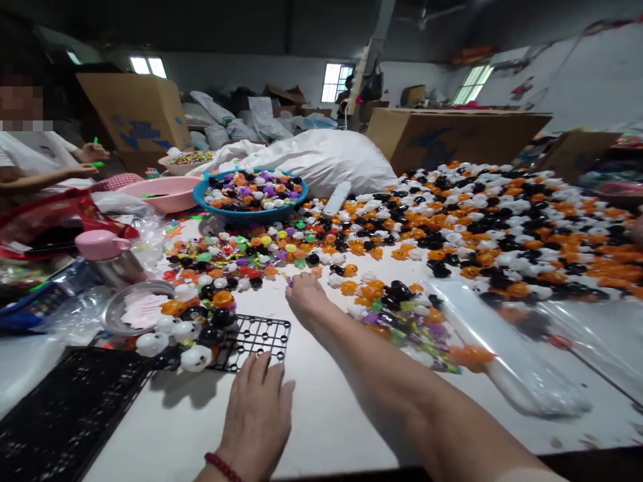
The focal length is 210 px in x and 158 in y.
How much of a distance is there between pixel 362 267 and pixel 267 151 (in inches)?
40.28

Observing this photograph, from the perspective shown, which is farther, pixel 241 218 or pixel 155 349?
pixel 241 218

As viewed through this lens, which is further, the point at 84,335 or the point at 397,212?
the point at 397,212

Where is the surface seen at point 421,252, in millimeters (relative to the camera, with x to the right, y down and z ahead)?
(297, 46, 714)

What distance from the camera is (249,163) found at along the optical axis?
0.891 meters

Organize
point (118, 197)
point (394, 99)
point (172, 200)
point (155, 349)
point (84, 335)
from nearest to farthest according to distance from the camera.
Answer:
point (155, 349), point (84, 335), point (118, 197), point (172, 200), point (394, 99)

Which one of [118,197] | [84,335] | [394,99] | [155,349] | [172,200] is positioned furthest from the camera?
[394,99]

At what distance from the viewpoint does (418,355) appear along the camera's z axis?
1.336 ft

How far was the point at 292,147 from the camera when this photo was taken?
112.7cm

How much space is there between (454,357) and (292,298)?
319mm

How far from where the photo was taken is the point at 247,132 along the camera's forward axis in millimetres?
2837

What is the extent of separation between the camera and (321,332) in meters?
0.404

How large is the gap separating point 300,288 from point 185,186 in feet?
2.861

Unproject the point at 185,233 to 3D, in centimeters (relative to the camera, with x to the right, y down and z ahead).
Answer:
(-48.3, -3.6, 68.1)

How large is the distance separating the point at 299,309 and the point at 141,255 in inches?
17.43

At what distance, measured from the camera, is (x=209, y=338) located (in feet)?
0.939

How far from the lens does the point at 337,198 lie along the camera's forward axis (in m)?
0.833

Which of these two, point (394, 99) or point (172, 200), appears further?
point (394, 99)

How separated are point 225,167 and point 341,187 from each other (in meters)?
0.805

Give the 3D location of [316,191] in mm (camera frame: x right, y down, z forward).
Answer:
(-25, -269, 892)

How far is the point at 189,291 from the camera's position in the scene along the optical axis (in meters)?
0.355

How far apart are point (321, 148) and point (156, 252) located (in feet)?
2.569

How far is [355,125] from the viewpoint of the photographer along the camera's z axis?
2.014m
